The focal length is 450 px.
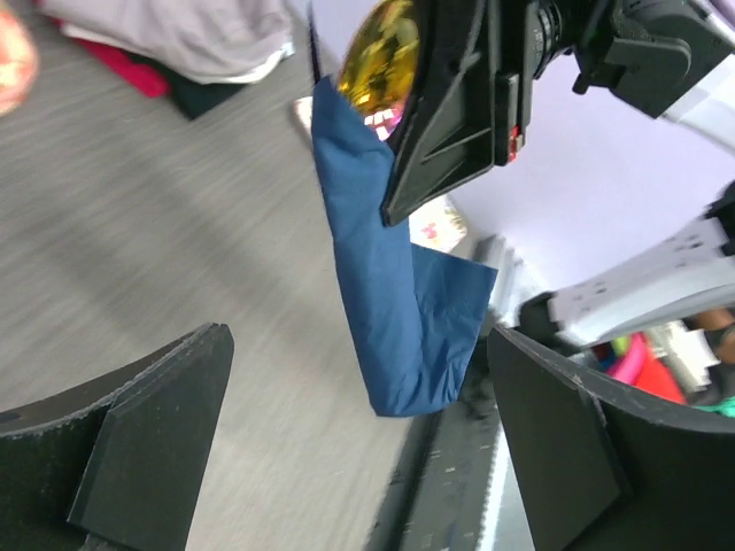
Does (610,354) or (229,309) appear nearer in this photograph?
(229,309)

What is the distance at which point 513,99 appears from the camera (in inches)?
9.32

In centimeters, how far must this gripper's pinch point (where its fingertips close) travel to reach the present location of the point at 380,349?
10.2

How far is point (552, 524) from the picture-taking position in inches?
3.86

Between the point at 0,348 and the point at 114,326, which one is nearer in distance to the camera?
the point at 0,348

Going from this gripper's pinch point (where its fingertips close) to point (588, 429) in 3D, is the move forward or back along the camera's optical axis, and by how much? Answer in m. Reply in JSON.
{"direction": "back", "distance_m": 0.067}

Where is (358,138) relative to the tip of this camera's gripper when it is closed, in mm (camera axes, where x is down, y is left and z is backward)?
(-80, 1, -51)

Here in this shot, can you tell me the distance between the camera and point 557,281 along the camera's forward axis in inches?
35.04

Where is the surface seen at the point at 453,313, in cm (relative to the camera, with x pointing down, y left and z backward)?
(2.1, -5.0, -26.7)

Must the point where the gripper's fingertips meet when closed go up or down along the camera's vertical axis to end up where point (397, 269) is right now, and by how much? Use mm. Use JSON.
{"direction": "up", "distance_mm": 23}

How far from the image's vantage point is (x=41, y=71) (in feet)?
1.29

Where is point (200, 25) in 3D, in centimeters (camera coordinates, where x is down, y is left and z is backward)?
(-26.8, 17.9, -47.4)

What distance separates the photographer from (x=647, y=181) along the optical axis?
72.0 cm

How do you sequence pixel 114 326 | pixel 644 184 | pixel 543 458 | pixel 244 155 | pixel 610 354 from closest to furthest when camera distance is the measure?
pixel 543 458
pixel 114 326
pixel 244 155
pixel 644 184
pixel 610 354

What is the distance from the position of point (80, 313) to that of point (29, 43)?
24.1 centimetres

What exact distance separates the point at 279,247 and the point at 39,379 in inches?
10.04

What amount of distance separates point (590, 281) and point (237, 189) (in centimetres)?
42.6

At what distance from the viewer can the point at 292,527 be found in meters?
0.38

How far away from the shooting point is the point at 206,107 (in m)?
0.50

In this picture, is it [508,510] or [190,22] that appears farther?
[508,510]

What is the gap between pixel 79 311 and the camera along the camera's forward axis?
1.104 feet

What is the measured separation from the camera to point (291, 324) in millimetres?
466

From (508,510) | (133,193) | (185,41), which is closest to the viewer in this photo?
(133,193)

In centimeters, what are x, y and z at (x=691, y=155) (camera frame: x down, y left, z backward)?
(-18.5, -48.9, -67.4)

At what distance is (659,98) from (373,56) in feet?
0.65

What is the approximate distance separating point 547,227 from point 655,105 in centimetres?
55.3

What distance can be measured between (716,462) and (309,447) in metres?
0.40
